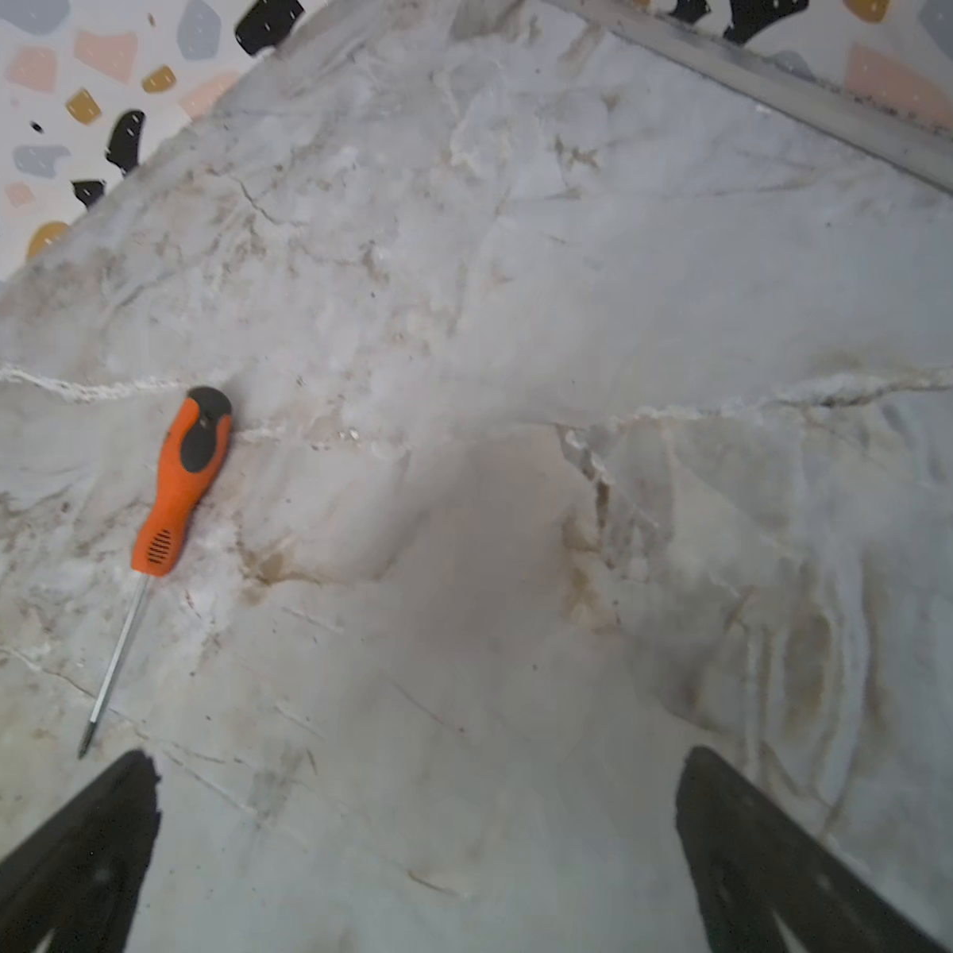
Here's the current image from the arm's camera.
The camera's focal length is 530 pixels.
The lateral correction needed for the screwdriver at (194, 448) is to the left.
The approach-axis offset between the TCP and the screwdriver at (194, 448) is 6.3 in.
